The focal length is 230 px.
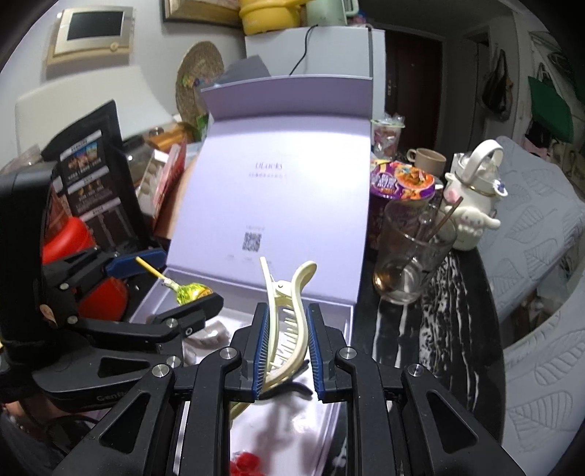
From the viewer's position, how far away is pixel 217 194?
0.824 ft

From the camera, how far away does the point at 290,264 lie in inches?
8.52

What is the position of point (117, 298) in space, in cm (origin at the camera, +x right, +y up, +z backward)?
(-24.4, -6.9, -24.8)

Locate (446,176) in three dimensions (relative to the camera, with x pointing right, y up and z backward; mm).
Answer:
(256, 118, -283)

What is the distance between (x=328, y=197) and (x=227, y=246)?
0.384 feet

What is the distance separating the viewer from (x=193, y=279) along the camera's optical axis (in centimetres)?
24.5

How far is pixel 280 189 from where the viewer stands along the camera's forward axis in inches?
9.20

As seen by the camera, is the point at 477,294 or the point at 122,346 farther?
the point at 477,294

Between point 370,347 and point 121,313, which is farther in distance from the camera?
point 121,313

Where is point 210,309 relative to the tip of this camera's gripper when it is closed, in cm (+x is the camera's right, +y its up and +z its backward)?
(-5.3, -0.4, -1.2)

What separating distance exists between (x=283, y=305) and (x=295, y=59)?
0.830 metres

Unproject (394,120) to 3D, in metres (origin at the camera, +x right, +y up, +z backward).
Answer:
(0.277, 0.338, -0.470)

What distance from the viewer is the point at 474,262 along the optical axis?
29.1 cm

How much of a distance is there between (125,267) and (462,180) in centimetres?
42.7

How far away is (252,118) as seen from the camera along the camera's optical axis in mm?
268

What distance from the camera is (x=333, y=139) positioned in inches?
9.21

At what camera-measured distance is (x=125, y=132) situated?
31.1 cm

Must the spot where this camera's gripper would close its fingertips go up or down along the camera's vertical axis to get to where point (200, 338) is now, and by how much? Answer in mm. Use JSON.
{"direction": "down", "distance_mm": 54}

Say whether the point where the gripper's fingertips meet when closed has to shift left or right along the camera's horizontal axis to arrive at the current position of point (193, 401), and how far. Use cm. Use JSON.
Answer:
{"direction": "left", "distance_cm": 2.9}

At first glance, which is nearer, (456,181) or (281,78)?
(281,78)

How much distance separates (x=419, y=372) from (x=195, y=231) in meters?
0.252

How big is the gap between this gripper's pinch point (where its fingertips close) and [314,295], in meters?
0.081

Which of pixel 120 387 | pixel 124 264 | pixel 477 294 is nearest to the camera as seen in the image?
pixel 120 387

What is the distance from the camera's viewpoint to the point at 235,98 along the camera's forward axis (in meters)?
0.246

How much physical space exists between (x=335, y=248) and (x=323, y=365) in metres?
0.148

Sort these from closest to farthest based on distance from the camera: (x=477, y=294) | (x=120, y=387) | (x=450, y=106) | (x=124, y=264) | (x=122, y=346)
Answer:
(x=120, y=387) → (x=122, y=346) → (x=124, y=264) → (x=477, y=294) → (x=450, y=106)

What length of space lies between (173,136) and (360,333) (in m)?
0.513
